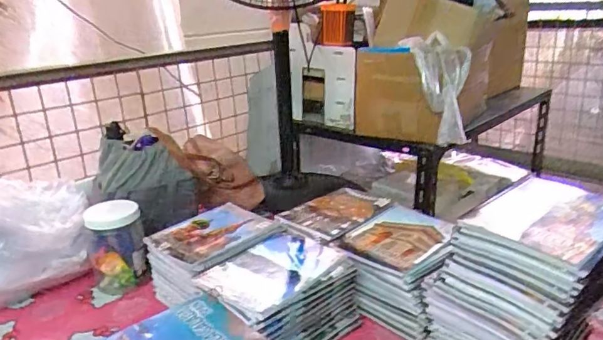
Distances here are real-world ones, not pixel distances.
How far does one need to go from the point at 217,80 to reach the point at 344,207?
22.32 inches

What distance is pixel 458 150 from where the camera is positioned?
1.82 metres

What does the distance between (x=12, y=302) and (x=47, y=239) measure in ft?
0.67

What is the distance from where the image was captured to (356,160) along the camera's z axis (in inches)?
67.78

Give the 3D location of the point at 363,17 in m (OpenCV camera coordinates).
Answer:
(0.169, -0.417, 1.324)

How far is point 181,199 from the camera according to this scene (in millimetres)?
1066

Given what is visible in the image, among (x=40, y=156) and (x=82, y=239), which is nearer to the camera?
(x=82, y=239)

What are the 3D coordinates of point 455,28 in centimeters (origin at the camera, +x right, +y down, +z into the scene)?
(35.8, -32.9, 112.6)

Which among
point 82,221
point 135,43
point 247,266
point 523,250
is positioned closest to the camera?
point 523,250

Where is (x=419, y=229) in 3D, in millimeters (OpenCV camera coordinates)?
(204, 103, 840)

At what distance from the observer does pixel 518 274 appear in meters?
0.56

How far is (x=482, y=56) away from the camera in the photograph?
122.8 cm

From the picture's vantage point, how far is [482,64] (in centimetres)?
123.7

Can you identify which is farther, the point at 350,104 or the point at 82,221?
the point at 350,104

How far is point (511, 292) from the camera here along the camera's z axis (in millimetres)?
577

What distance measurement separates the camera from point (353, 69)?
48.08 inches

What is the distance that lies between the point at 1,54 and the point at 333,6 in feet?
3.01

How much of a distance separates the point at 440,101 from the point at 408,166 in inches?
21.04

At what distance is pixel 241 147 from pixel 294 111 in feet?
0.63

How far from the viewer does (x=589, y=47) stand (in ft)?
5.05

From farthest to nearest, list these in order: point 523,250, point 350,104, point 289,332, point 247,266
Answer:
point 350,104 > point 247,266 > point 289,332 > point 523,250

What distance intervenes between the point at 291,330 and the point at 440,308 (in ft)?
0.70

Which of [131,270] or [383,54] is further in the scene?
[383,54]
